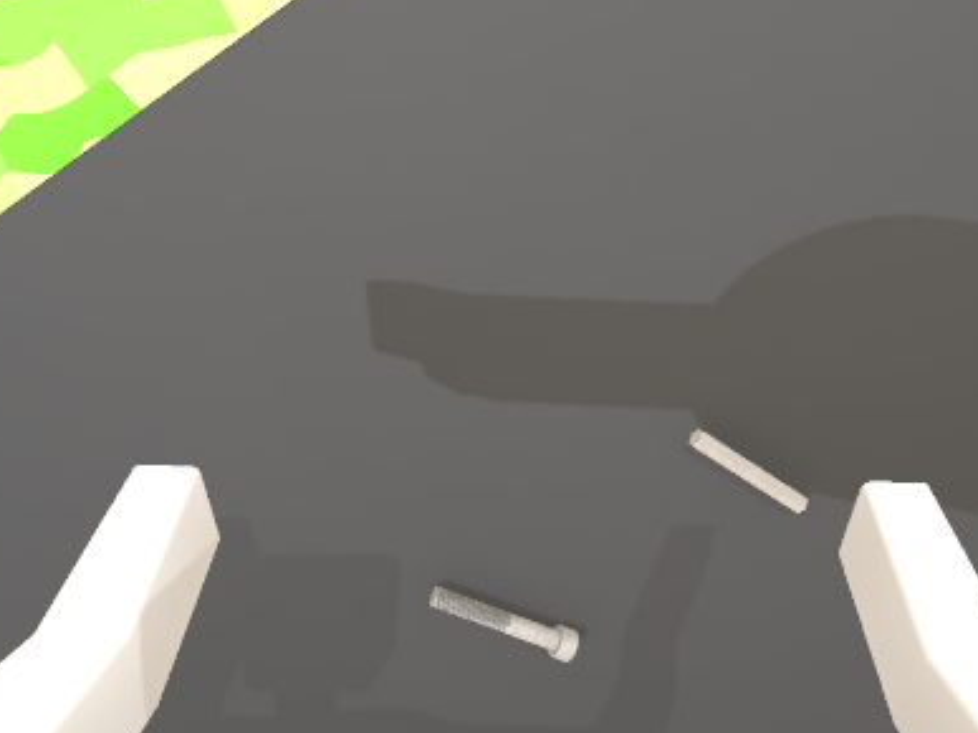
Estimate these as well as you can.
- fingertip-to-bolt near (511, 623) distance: 10.7 cm.
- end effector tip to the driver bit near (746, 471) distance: 7.4 cm.
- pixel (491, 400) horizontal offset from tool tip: 0.9 cm left.
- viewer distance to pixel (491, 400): 18.0 cm.
